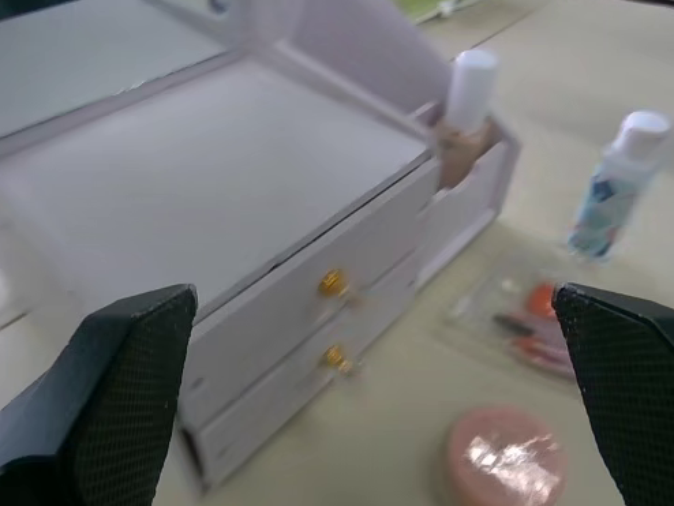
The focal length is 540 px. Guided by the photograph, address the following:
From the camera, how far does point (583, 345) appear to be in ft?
0.301

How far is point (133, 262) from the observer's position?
18.6cm

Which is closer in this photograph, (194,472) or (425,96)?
(194,472)

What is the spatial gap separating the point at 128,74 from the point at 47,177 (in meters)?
0.076

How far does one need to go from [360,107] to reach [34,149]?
151 millimetres

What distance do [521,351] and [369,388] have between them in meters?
0.090

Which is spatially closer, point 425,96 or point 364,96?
point 364,96

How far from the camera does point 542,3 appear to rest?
2.265ft

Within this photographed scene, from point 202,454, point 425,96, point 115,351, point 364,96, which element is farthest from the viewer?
point 425,96

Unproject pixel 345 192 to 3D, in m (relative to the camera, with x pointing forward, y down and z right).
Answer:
(0.220, -0.025, 0.003)

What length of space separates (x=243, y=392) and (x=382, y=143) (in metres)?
0.125

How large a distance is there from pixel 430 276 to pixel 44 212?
8.59 inches

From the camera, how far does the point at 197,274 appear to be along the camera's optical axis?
7.21 inches

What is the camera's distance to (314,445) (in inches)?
10.32

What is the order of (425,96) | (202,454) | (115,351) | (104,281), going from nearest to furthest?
(115,351) < (104,281) < (202,454) < (425,96)

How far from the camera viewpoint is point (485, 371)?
0.961ft

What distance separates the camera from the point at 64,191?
21.3 centimetres

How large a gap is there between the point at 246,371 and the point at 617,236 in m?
0.262

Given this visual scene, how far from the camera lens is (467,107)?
0.325 m

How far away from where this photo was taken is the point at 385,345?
30.5 centimetres

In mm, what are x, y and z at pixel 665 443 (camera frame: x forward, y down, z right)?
(71, 25, 43)

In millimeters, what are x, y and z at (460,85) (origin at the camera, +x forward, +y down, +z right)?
(318, -100, 73)

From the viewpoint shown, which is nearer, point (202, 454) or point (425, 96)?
point (202, 454)
